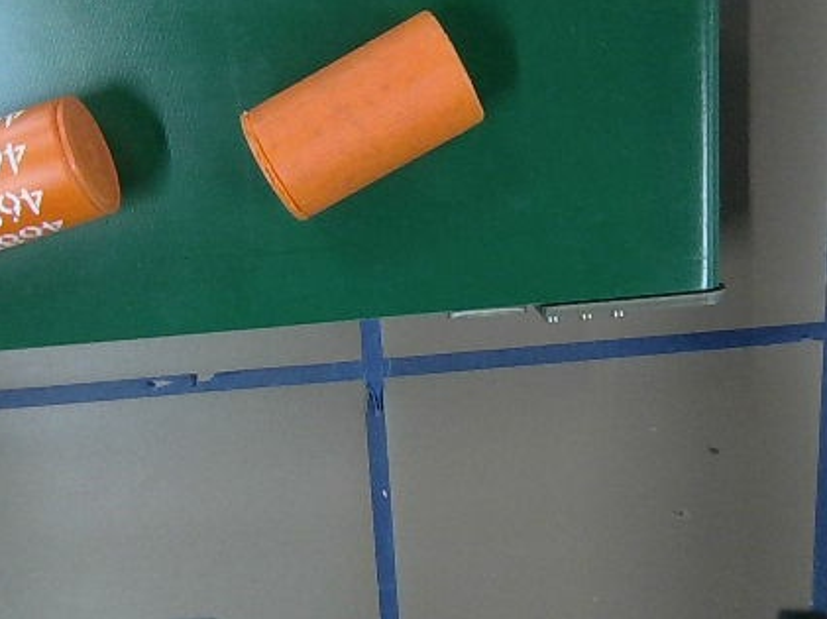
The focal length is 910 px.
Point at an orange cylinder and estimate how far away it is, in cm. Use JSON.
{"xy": [395, 99], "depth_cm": 33.2}
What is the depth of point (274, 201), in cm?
37.0
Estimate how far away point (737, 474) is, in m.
0.488
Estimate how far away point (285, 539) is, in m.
0.480
